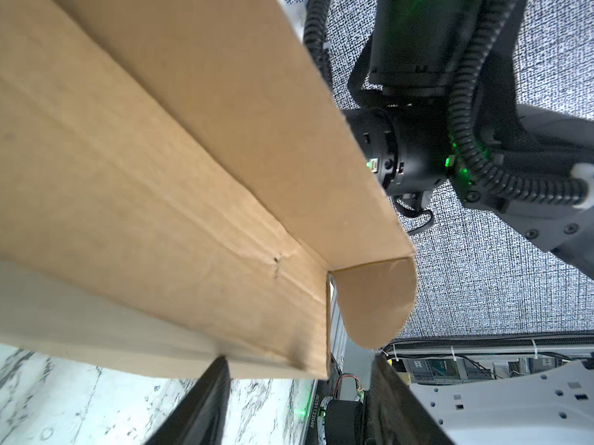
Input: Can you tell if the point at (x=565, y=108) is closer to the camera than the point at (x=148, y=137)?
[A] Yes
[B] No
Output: B
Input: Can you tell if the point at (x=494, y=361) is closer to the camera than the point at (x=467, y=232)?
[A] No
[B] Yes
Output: A
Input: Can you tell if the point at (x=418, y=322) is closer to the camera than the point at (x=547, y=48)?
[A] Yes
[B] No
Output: B
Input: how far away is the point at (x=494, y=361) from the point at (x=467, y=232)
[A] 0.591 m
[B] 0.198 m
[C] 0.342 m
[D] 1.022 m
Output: C
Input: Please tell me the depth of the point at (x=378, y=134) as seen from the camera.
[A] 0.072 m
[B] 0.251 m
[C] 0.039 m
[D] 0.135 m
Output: D
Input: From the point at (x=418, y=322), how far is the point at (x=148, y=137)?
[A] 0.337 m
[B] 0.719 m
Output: B
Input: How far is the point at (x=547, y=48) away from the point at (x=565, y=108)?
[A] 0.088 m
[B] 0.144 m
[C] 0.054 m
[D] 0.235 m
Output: A
